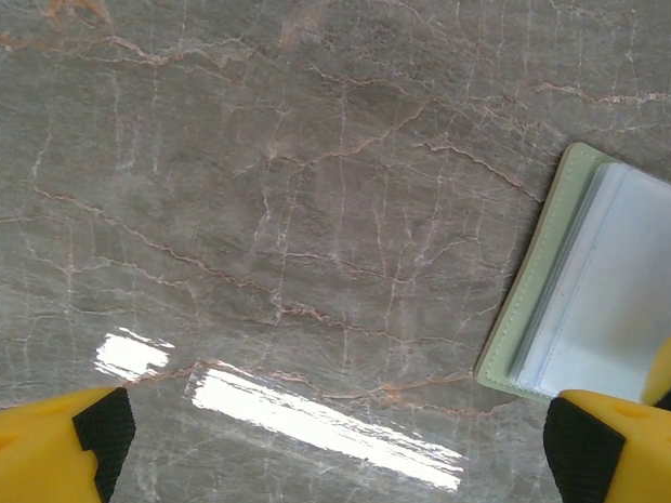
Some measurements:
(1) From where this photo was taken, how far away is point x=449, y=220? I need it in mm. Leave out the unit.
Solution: 167
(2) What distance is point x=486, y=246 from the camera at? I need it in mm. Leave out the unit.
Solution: 170
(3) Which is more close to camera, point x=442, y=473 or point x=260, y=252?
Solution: point x=260, y=252
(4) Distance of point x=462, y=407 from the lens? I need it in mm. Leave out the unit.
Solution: 179
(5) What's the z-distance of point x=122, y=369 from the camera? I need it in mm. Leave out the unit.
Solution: 157
